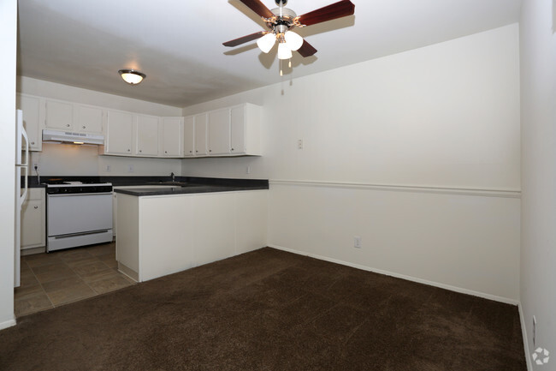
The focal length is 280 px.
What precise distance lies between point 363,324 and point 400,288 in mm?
857

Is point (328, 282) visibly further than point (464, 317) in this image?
Yes

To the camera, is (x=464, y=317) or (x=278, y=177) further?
(x=278, y=177)

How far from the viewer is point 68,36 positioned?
8.86 feet

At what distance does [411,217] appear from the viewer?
292cm

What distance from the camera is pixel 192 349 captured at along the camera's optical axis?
1771 millimetres

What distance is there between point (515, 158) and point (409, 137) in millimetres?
889

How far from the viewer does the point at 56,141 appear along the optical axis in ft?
13.4

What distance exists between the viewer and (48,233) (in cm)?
380

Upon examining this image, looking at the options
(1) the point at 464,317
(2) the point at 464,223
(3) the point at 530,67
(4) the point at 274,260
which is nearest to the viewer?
(3) the point at 530,67

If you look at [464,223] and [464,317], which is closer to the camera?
[464,317]

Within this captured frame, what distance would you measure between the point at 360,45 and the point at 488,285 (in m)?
2.56

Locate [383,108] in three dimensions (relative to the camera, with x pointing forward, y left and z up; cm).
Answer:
(308, -117, 85)

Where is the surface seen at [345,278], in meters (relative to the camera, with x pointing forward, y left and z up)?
(2.99, -0.72, -0.99)

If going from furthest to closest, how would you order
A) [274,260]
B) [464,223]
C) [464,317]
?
[274,260] → [464,223] → [464,317]

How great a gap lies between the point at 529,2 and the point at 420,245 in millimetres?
2082

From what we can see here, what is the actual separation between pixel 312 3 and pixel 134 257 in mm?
2847

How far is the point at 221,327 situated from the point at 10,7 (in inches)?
103

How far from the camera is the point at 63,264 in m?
3.39

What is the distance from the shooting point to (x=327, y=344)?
1833 mm

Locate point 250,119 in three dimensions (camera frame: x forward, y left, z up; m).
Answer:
(4.14, 0.41, 0.98)

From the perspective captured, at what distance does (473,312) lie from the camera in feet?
7.45

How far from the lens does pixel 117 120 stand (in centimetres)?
461
